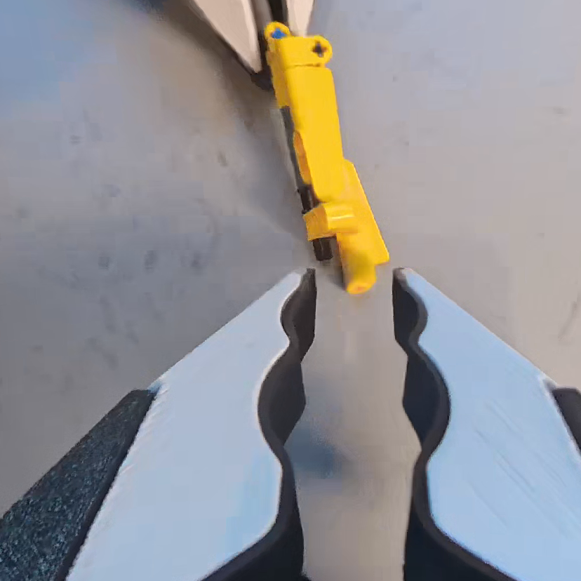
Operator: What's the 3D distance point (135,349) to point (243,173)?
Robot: 6.4 cm.
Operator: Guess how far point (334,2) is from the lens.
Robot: 20.3 cm.
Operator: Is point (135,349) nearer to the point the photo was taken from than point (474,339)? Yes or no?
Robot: No.
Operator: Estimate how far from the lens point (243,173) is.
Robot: 18.8 cm.
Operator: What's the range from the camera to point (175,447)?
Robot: 8.4 cm.
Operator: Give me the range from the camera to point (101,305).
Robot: 17.9 cm.
